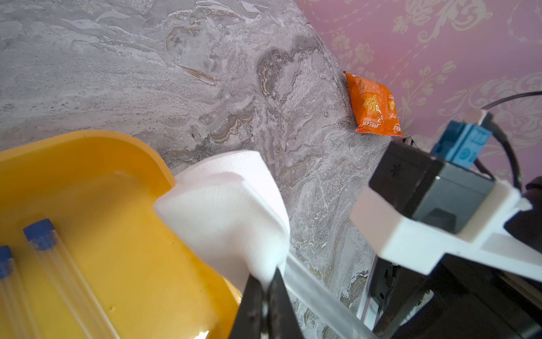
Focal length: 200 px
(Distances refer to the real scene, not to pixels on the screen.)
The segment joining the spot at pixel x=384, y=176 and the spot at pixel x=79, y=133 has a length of 199 millimetres.
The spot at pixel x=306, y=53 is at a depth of 417 millimetres.
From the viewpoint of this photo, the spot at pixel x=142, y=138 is 222 millimetres away.
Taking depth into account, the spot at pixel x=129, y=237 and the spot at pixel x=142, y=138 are 98 millimetres apart.
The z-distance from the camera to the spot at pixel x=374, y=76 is 524 millimetres.
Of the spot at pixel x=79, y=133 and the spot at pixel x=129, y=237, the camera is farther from the spot at pixel x=129, y=237.
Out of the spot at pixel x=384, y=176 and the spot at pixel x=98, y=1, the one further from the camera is the spot at pixel x=98, y=1.
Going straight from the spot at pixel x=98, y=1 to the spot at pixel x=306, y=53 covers 338 millimetres.
